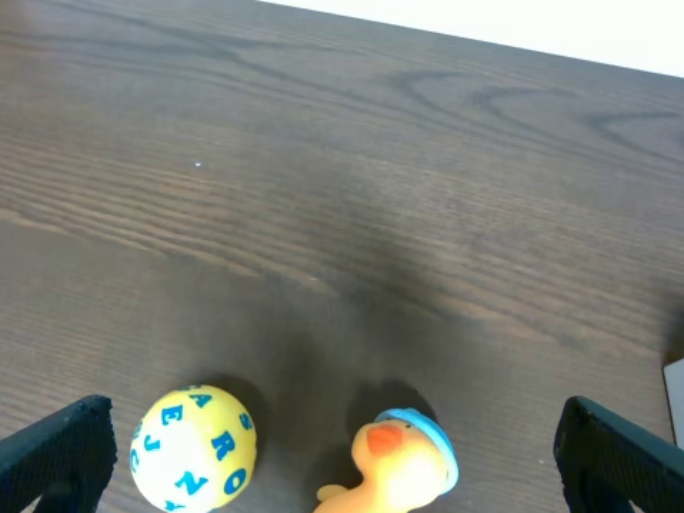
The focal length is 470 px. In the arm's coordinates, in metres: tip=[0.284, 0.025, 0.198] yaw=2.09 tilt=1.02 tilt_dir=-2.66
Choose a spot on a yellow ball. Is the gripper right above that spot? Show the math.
Yellow ball: at (193, 437)
Going straight down, the gripper lands at: (303, 505)
Offset right in the picture ≈ -0.056 m
Offset up in the picture ≈ 0.024 m
Picture right, in the arm's axes = (cos(yaw), sin(yaw)) = (cos(2.09), sin(2.09)) = (-0.496, 0.868)
Picture up, in the arm's axes = (-sin(yaw), cos(yaw)) = (-0.868, -0.496)
Move = offset right × picture right + offset up × picture up = -0.056 × (-0.496, 0.868) + 0.024 × (-0.868, -0.496) = (0.007, -0.061) m
Target = tip + move = (0.284, 0.025) + (0.007, -0.061) = (0.291, -0.036) m
Length of the move = √(0.007² + (-0.061)²) = 0.061 m
Lined up (within 0.02 m)? 0.061 ≥ 0.02, so no
